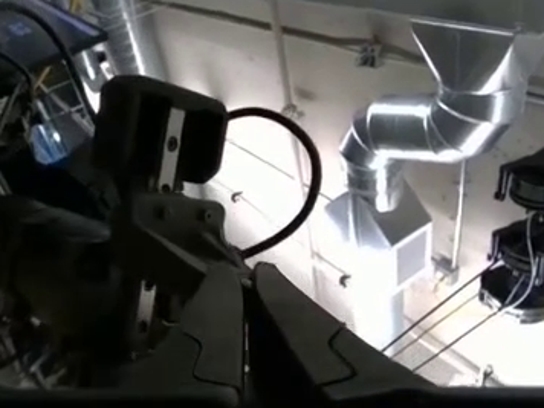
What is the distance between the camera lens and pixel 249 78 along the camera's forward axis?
3794 millimetres

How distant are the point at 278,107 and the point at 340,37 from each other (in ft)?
2.812

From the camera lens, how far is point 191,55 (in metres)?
4.299

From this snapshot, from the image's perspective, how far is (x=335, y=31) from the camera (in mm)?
2950

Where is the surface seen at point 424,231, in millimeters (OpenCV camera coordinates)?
(791, 145, 2795)

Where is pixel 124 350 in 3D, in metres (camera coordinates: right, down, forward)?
(-0.063, 0.063, 0.206)

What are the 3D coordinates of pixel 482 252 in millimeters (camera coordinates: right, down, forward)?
(1113, 263, 2875)

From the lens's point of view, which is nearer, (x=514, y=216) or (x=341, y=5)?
(x=341, y=5)

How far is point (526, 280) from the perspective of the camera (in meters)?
2.540

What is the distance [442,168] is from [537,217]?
557 mm

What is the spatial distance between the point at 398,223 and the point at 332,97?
96.1cm

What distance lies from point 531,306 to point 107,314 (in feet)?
9.218

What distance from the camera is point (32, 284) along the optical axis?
216 mm

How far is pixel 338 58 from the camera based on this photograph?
3038mm

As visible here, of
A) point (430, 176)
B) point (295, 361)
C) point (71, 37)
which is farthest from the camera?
point (430, 176)

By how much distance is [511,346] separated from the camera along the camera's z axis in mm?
3011

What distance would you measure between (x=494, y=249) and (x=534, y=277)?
0.670 ft

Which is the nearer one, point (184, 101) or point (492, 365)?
point (184, 101)

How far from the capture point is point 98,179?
270mm

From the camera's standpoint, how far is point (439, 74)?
203.7 centimetres

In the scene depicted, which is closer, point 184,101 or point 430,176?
point 184,101

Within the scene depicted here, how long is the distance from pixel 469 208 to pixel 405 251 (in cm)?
40.9

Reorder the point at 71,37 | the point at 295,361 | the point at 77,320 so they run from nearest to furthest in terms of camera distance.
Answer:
the point at 295,361
the point at 77,320
the point at 71,37
